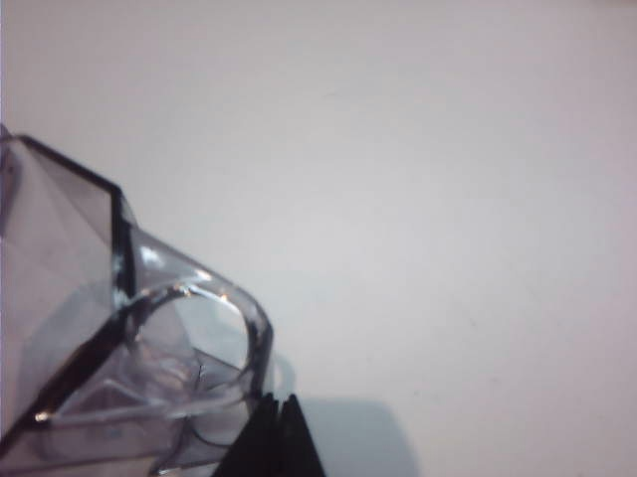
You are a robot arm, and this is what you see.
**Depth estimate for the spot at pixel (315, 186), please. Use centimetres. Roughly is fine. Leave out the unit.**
24

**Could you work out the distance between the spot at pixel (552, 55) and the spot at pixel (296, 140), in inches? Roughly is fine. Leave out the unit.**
7

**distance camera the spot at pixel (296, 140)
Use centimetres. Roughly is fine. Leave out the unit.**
26

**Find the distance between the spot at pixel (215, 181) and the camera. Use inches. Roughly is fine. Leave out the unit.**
9

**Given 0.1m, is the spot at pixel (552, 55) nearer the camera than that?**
no

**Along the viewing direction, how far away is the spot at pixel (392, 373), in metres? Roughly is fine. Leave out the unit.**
0.19

